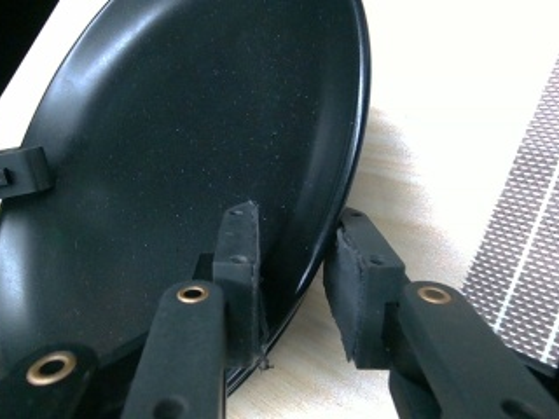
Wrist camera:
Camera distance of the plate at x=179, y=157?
0.179 meters
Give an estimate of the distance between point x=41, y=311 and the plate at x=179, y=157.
0.107 meters
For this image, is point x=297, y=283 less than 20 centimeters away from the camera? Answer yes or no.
Yes
